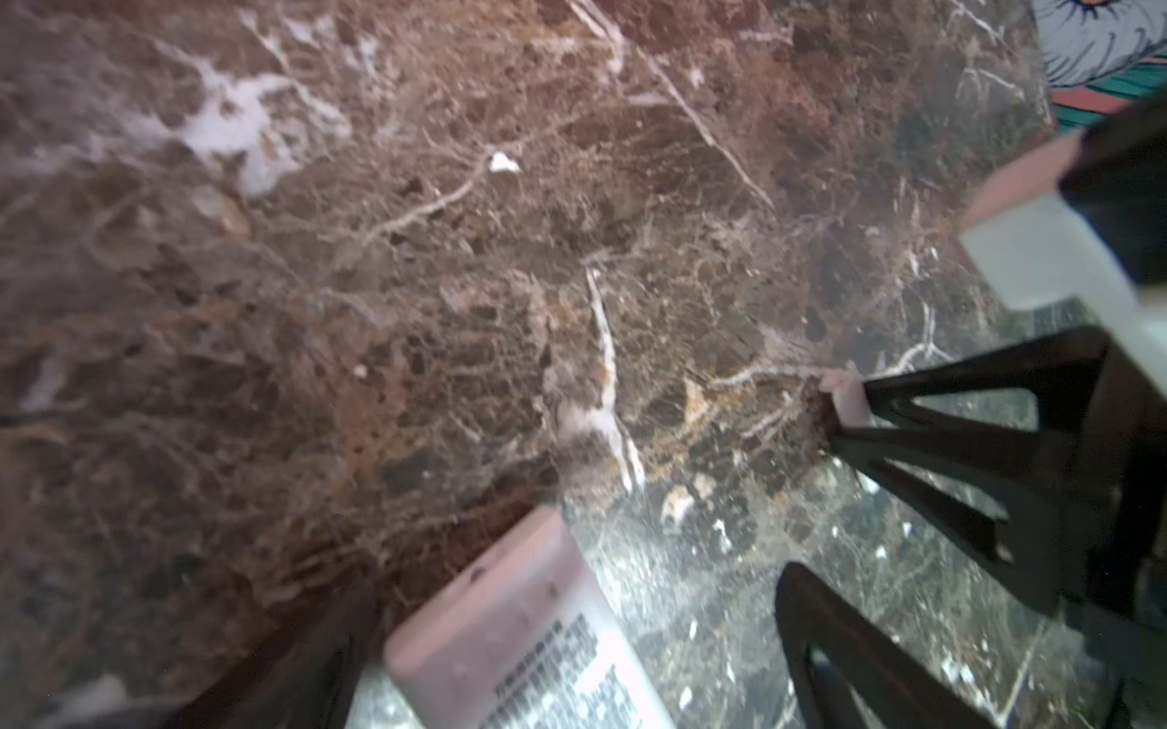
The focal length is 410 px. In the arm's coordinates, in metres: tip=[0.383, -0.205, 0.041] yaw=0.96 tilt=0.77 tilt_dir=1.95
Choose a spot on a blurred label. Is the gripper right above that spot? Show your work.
Blurred label: at (554, 681)
Spot straight below the gripper: (547, 573)
Offset right in the image ≈ 0.002 m
Offset up in the image ≈ -0.024 m
Image right, in the arm's axes = (cos(yaw), sin(yaw)) = (cos(0.96), sin(0.96)) = (0.574, 0.819)
Image up, in the arm's axes = (-sin(yaw), cos(yaw)) = (-0.819, 0.574)
Move = offset right · image right + offset up · image up = 0.002 · (0.574, 0.819) + (-0.024) · (-0.819, 0.574) = (0.021, -0.012) m
Target = tip + move = (0.383, -0.205) + (0.021, -0.012) = (0.404, -0.217) m
Distance to move = √(0.021² + (-0.012)²) = 0.024 m
Lined up (within 0.02 m)? 0.024 ≥ 0.02, so no
